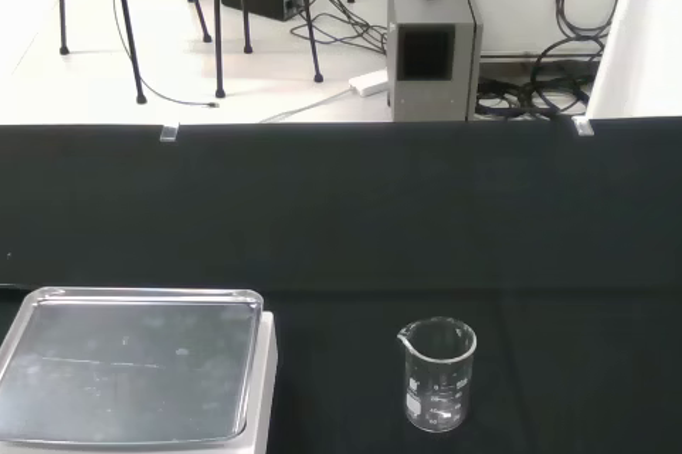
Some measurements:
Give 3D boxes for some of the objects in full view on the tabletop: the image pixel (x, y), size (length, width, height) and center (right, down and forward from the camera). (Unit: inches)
- clear glass beaker: [438, 352], [2.2, 2.2, 3.1], [2.9, 4.5, 25.8] in

